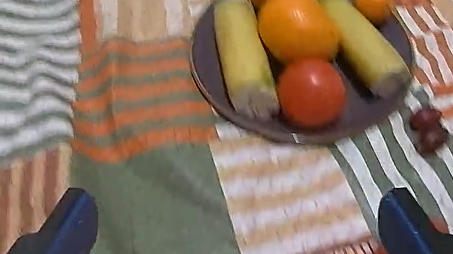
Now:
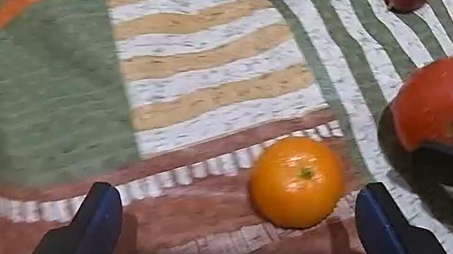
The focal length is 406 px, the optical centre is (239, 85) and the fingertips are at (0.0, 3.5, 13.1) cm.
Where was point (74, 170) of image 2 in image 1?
out of view
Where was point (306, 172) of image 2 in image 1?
out of view
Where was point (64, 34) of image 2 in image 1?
[180, 175]
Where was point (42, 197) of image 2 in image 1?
out of view
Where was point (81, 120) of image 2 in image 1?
[198, 239]
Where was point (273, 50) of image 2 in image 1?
[333, 191]
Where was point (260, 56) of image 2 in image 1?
[323, 196]
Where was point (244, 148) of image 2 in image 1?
out of view
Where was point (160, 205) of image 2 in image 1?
out of view
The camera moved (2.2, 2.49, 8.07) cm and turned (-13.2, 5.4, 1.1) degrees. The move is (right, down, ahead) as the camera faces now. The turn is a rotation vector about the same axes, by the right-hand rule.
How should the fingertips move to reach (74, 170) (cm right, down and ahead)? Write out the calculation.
In image 1: out of view, so can't triangulate
Estimated depth ≈ 15.6 cm
Right of the camera ≈ -6.8 cm
Down from the camera ≈ 3.6 cm
Offset = (right, down, depth) - fingertips = (-6.8, 3.6, 15.6) - (0.0, 3.5, 13.1) = (-6.8, 0.1, 2.5) cm
Between the fingers? no
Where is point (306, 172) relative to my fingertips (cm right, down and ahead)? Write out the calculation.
In image 1: out of view, so can't triangulate
Estimated depth ≈ 14.1 cm
Right of the camera = (x - centre x) · depth / focal length = (306 - 239) · 14.1 / 406 = 2.3 cm
Down from the camera = (y - centre y) · depth / focal length = (172 - 85) · 14.1 / 406 = 3.0 cm
Offset = (right, down, depth) - fingertips = (2.3, 3.0, 14.1) - (0.0, 3.5, 13.1) = (2.3, -0.5, 1.0) cm
Between the fingers? maybe
